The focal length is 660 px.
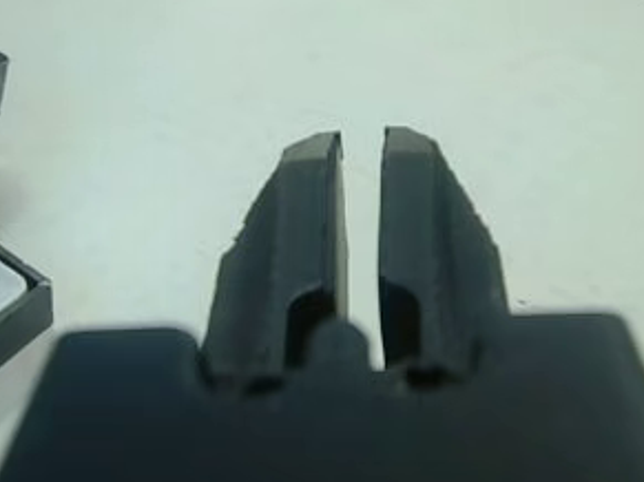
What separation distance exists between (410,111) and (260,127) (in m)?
0.085

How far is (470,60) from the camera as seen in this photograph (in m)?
0.389

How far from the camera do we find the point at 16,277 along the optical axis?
19.6 cm

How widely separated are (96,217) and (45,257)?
0.078 feet

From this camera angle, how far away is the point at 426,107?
0.344 m

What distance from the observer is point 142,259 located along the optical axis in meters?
0.239

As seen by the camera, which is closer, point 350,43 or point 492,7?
point 350,43

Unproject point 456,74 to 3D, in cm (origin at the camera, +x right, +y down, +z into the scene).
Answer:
(8.0, -9.8, 37.6)

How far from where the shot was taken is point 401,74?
36.1 cm

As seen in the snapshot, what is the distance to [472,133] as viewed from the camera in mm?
340

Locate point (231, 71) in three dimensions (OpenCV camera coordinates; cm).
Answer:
(-4.5, -8.5, 32.4)

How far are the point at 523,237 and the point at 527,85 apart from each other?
0.448ft

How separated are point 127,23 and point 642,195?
11.15 inches

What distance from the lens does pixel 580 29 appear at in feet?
1.501

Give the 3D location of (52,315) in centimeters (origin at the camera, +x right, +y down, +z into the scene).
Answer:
(-8.3, 2.2, 21.0)

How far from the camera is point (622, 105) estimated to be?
0.399 metres

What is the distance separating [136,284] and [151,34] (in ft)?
0.508

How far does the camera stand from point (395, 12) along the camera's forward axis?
408 millimetres

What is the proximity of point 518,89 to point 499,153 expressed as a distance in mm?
71
